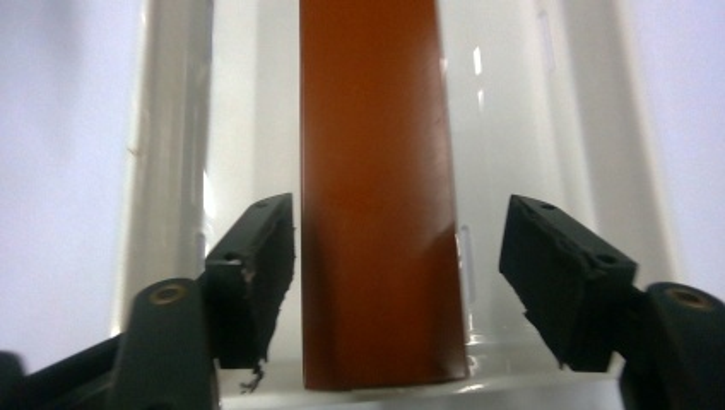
**How far into the scene is the point at pixel x=377, y=171, counting from the camera (inches)? Format: JSON**
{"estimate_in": 5}

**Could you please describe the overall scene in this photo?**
A long, reddish-brown rectangular object lies in a pale, glossy container on a whitish surface. Two black gripper fingers are visible, one on either side of the object.

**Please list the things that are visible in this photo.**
A reddish-brown rectangular object, a whitish container and black gripper fingers.

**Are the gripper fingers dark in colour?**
Yes, they are black.

